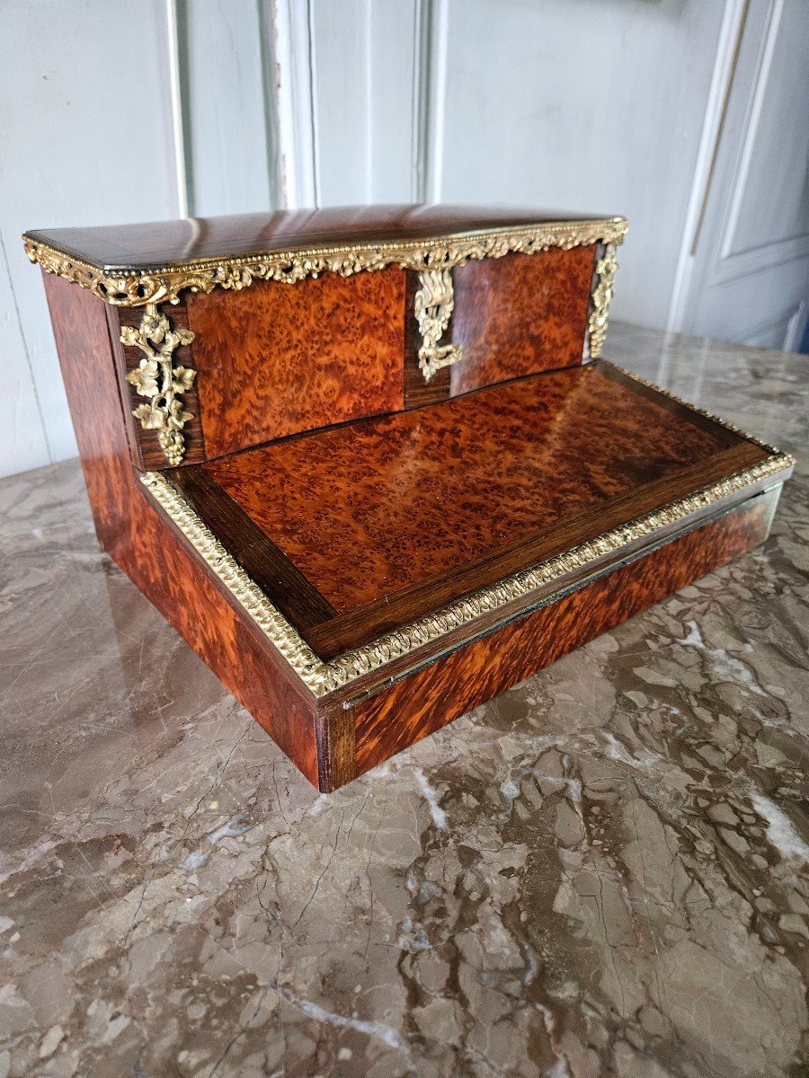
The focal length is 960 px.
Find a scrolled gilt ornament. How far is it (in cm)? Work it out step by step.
Location: (320, 260)
Endpoints: (31, 260), (622, 234)
Apparent span = √((622 - 31)² + (260 - 234)²) = 592 px
Real span ≈ 32.1 cm
Depth = focal length · real span / apparent span = 960 · 32.1 / 592 = 52.1 cm
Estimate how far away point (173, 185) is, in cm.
74.4
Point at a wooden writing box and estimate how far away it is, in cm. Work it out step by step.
Location: (381, 455)
Endpoints: (63, 368), (759, 541)
Apparent span = √((759 - 63)² + (541 - 368)²) = 717 px
Real span ≈ 39.7 cm
Depth = focal length · real span / apparent span = 960 · 39.7 / 717 = 53.2 cm
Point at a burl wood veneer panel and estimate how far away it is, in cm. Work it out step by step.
Location: (460, 481)
Endpoints: (258, 524), (759, 451)
Apparent span = √((759 - 258)² + (524 - 451)²) = 506 px
Real span ≈ 28.7 cm
Depth = focal length · real span / apparent span = 960 · 28.7 / 506 = 54.5 cm
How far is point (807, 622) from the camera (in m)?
0.591
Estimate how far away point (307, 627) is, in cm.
43.6
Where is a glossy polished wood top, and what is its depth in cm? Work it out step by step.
Location: (280, 231)
Endpoints: (26, 235), (613, 217)
Apparent span = √((613 - 26)² + (235 - 217)²) = 587 px
Real span ≈ 33.8 cm
Depth = focal length · real span / apparent span = 960 · 33.8 / 587 = 55.3 cm
